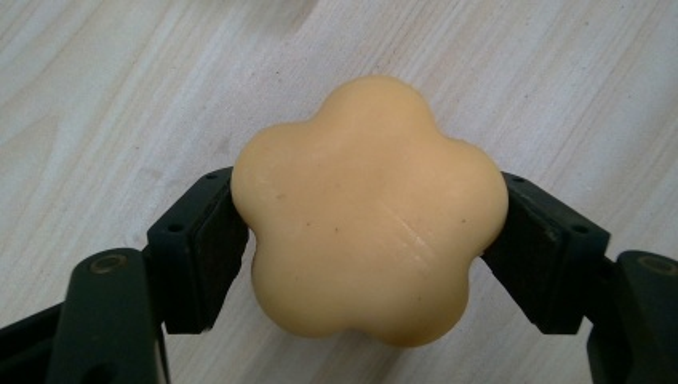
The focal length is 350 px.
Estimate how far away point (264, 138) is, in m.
0.079
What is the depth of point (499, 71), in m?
0.126
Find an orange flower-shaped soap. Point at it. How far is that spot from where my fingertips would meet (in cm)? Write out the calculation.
Where the fingertips would meet: pixel (370, 198), depth ≈ 11.2 cm
Orange flower-shaped soap: pixel (370, 199), depth ≈ 7.5 cm
Ahead = object depth - fingertip depth = 7.5 - 11.2 = -3.7 cm
Right of the fingertips ≈ -0.3 cm
Down from the fingertips ≈ 0.0 cm
Distance = √(ahead² + right² + down²) = √((-3.7)² + (-0.3)² + 0.0²) = 3.7 cm
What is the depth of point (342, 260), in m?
0.073
